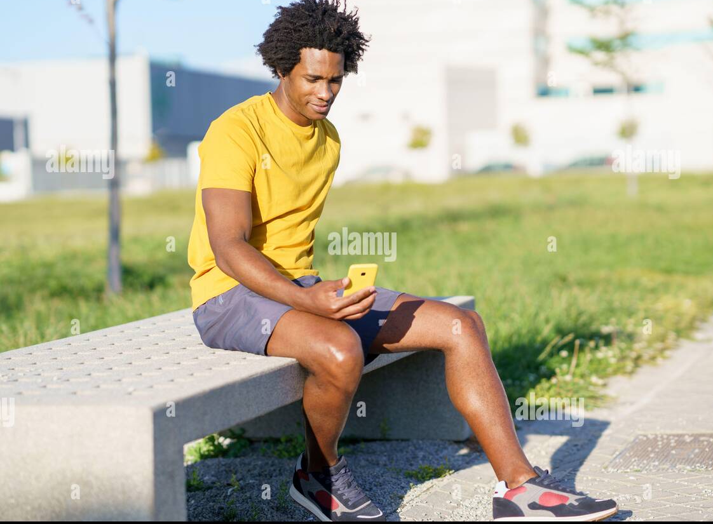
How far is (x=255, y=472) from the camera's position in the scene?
13.8 ft

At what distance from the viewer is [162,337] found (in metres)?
3.90

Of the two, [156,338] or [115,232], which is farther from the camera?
[115,232]

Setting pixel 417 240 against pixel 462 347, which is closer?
pixel 462 347

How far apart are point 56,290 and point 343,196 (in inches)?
951

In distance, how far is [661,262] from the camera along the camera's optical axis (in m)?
11.1

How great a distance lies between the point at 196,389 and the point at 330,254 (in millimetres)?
9709

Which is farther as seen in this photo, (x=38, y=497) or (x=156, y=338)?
(x=156, y=338)

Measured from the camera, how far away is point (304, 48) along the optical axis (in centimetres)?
366

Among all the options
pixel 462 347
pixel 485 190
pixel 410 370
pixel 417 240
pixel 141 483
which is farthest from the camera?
pixel 485 190

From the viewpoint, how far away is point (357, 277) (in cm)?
311

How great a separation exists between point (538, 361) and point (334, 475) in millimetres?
2689

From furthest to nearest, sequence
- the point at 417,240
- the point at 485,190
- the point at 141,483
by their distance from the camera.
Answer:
the point at 485,190 > the point at 417,240 > the point at 141,483

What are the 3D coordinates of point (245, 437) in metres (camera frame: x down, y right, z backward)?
(0.79, -0.50, -4.66)

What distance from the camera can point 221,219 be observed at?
3.36 metres

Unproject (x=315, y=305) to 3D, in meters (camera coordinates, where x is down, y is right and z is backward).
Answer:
(0.13, -0.13, -3.18)

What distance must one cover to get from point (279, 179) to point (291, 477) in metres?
1.21

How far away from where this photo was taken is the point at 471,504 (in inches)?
145

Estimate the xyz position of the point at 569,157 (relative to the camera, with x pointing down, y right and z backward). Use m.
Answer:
(-6.63, 13.57, -65.89)

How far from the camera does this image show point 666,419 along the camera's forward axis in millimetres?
4897

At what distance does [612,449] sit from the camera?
4.43 meters

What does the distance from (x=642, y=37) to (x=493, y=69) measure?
979cm
